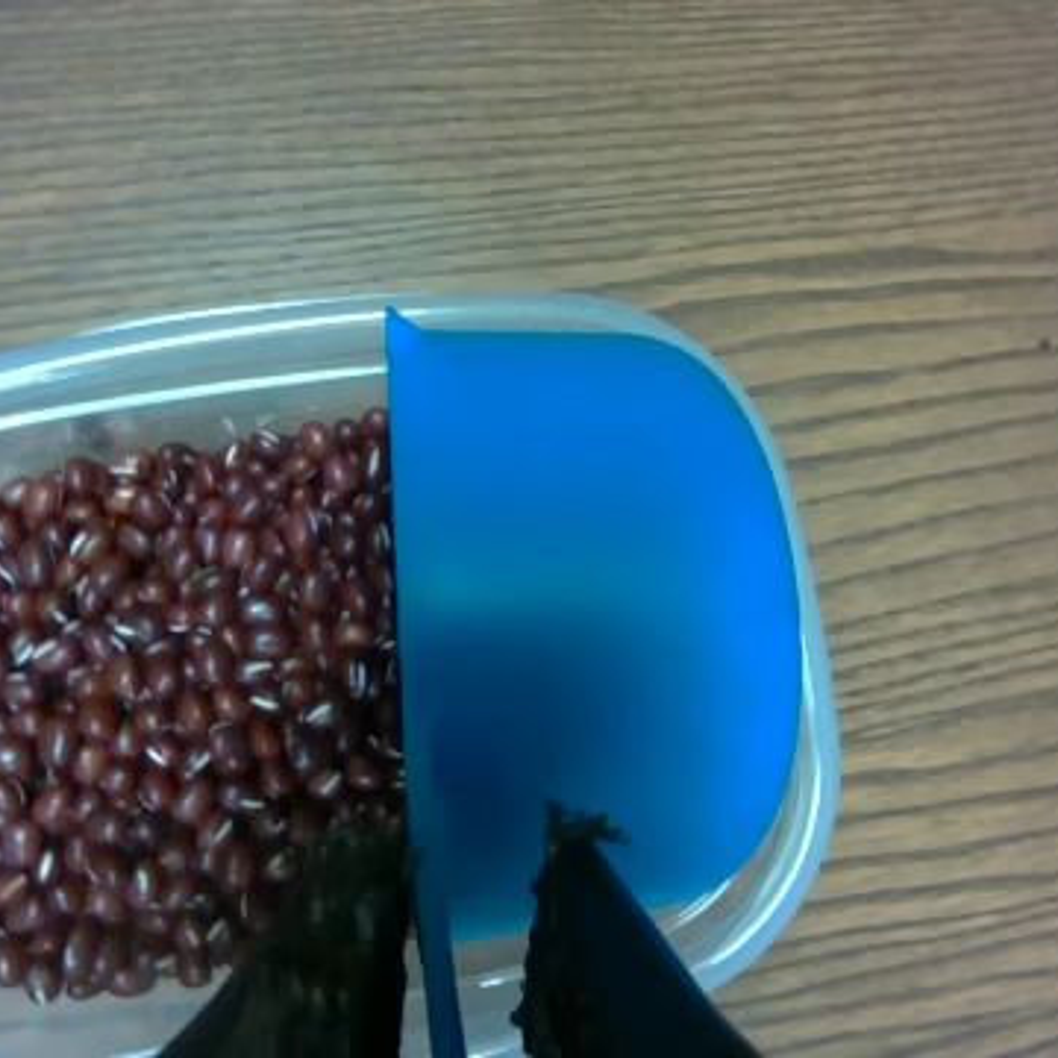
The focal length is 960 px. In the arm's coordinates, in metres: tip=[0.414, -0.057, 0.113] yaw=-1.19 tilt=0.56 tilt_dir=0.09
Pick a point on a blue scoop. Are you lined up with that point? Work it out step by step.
Blue scoop: at (598, 577)
Going straight down, the gripper lands at: (474, 864)
Error right in the picture: about 0.014 m
Error up in the picture: about 0.031 m
Picture right, in the arm's axes = (cos(yaw), sin(yaw)) = (cos(-1.19), sin(-1.19)) = (0.372, -0.928)
Picture up, in the arm's axes = (-sin(yaw), cos(yaw)) = (0.928, 0.372)
Move = error right * picture right + error up * picture up = 0.014 * (0.372, -0.928) + 0.031 * (0.928, 0.372) = (0.034, -0.001) m
New position = tip + move = (0.414, -0.057) + (0.034, -0.001) = (0.448, -0.058) m
Length of the move = sqrt(0.034^2 + (-0.001)^2) = 0.034 m
Lined up (within 0.02 m)? 0.034 >= 0.02, so no
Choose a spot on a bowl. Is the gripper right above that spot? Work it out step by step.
Bowl: at (201, 377)
Going straight down, the gripper lands at: (474, 864)
Error right in the picture: about -0.035 m
Error up in the picture: about 0.064 m
Picture right, in the arm's axes = (cos(yaw), sin(yaw)) = (cos(-1.19), sin(-1.19)) = (0.372, -0.928)
Picture up, in the arm's axes = (-sin(yaw), cos(yaw)) = (0.928, 0.372)
Move = error right * picture right + error up * picture up = -0.035 * (0.372, -0.928) + 0.064 * (0.928, 0.372) = (0.046, 0.056) m
New position = tip + move = (0.414, -0.057) + (0.046, 0.056) = (0.460, -0.001) m
Length of the move = sqrt(0.046^2 + 0.056^2) = 0.072 m
Lined up (within 0.02 m)? 0.072 >= 0.02, so no
